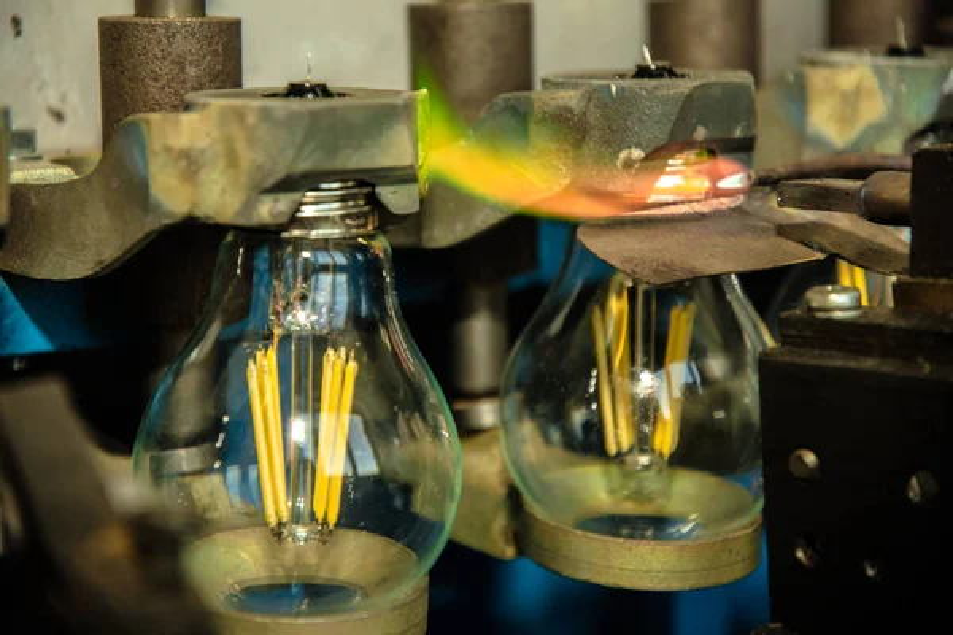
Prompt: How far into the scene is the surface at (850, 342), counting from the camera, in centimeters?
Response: Approximately 35.3 centimeters.

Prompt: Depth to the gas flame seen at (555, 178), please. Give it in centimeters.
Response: Approximately 43.5 centimeters.

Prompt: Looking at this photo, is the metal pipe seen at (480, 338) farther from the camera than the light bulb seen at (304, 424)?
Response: Yes.

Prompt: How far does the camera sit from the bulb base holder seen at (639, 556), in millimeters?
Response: Approximately 444 millimeters.

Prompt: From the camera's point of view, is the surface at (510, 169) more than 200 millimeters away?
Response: Yes.

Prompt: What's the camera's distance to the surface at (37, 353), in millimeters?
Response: Approximately 447 millimeters.

